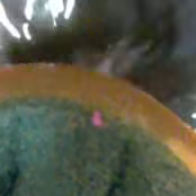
Q1. If I'm looking through this camera, how far away is the green-and-yellow sponge at (77, 151) (millimeters)? A rough figure will do. Just the number.
A1. 81

Q2. Give me the range from the camera to point (91, 11). Use millimeters. A rough figure will do. Just the number.
A2. 100

Q3. Is it the case that point (41, 148) lies farther from the camera than point (72, 53)?
A3. no

Q4. Give me the range from the camera to point (141, 21). Use millimeters. A rough figure will do. Just the number.
A4. 101

Q5. Guess how far point (86, 127) is from the lens. Use millimeters. A rough figure will do. Just the number.
A5. 82

Q6. Point (50, 172) — depth (millimeters)? A rough figure will do. Just the number.
A6. 80

Q7. What's the depth to point (89, 2) (millimeters)? A rough figure will do. Just the number.
A7. 99

